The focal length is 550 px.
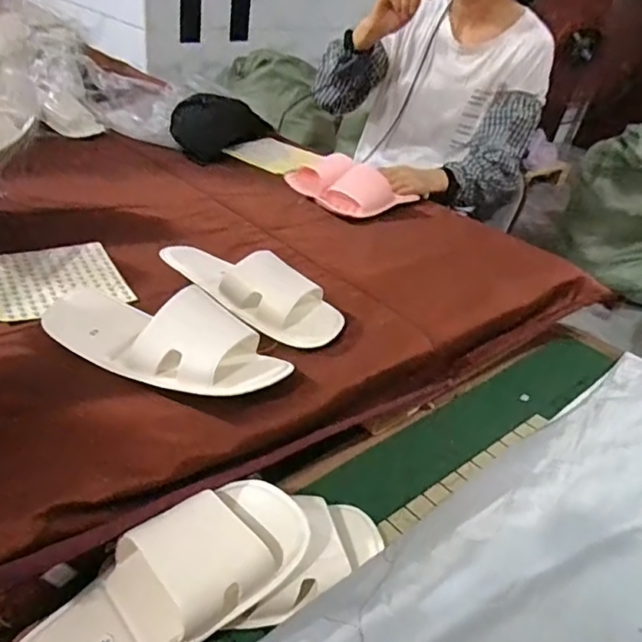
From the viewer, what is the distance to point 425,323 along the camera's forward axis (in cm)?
79.5

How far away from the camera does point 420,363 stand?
68.8 cm

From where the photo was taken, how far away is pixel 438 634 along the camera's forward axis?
487 millimetres

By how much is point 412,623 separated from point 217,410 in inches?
10.67

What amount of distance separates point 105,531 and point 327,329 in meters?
0.355

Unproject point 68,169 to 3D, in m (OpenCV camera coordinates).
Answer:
(-0.530, -0.313, 1.154)

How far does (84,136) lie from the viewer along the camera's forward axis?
1.159m

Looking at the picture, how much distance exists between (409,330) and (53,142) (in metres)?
0.848

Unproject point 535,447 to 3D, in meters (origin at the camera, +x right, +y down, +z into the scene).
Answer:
(0.263, 0.162, 0.717)

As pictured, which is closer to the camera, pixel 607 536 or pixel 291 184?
pixel 607 536

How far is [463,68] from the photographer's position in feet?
4.297

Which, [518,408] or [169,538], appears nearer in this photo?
[169,538]

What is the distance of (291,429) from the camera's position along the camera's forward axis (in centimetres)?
57.3

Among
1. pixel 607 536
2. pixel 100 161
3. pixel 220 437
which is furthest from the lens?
pixel 100 161

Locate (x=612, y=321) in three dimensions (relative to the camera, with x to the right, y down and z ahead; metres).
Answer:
(1.159, 0.022, 2.446)

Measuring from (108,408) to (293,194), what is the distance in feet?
2.136

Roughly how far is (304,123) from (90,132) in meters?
1.378

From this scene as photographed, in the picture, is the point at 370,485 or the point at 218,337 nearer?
the point at 218,337

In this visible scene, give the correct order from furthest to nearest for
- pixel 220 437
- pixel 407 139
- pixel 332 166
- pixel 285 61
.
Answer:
pixel 285 61, pixel 407 139, pixel 332 166, pixel 220 437

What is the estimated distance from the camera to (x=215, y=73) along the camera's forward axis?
256.2 centimetres

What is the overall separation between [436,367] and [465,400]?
0.121 metres

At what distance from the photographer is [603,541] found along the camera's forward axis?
61.8cm

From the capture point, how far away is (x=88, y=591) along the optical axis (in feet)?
1.422
